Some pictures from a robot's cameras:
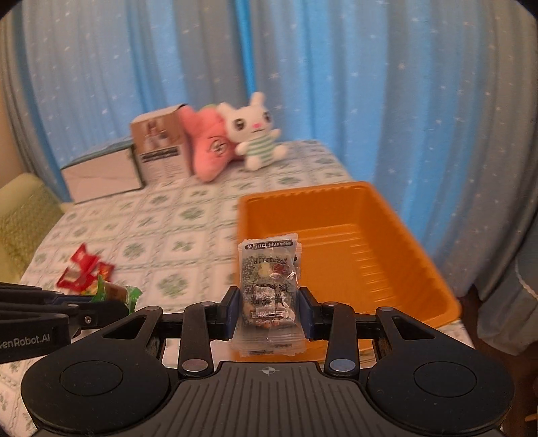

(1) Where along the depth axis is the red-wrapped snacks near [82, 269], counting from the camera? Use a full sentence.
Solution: Along the camera's viewing axis, the red-wrapped snacks near [82, 269] are 374 mm out.
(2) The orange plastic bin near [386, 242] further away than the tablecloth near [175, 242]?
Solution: no
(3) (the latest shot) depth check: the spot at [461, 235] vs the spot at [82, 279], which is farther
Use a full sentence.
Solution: Ranking the spot at [461, 235] and the spot at [82, 279] by depth, the farther comes out as the spot at [461, 235].
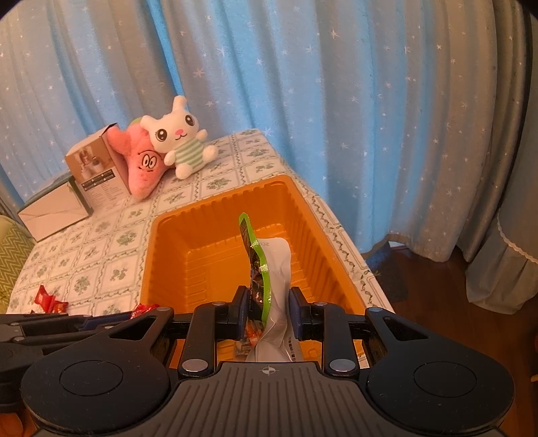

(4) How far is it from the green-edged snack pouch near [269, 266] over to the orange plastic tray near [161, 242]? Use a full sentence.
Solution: Between the green-edged snack pouch near [269, 266] and the orange plastic tray near [161, 242], the distance is 250 mm.
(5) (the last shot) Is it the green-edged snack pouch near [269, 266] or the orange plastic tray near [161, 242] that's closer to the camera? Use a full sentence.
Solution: For the green-edged snack pouch near [269, 266] versus the orange plastic tray near [161, 242], closer to the camera is the green-edged snack pouch.
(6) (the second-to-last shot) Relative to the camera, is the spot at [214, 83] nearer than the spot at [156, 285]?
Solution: no
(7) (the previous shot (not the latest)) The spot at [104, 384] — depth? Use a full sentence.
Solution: From the lens, the spot at [104, 384] is about 42 mm away.
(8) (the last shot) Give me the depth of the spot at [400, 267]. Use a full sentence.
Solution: The camera is separated from the spot at [400, 267] by 1132 mm.
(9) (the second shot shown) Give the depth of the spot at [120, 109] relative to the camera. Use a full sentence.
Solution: The camera's distance to the spot at [120, 109] comes out to 704 mm.
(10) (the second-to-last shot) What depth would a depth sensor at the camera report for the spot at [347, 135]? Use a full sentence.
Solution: The spot at [347, 135] has a depth from the camera of 800 mm.
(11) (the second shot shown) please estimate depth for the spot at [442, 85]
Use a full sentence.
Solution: Looking through the camera, the spot at [442, 85] is about 602 mm away.
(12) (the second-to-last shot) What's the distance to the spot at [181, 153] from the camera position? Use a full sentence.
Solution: Measured from the camera, the spot at [181, 153] is 606 mm away.
